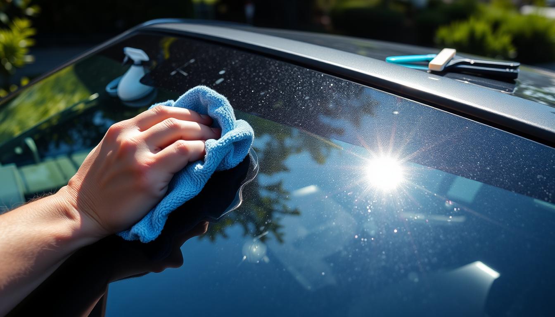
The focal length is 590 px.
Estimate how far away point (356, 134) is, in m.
0.866
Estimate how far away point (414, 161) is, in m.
0.811
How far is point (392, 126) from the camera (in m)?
0.859
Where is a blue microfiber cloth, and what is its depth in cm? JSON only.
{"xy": [199, 168], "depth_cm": 81.2}
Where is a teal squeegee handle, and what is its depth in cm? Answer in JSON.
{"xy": [410, 59], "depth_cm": 110.8}
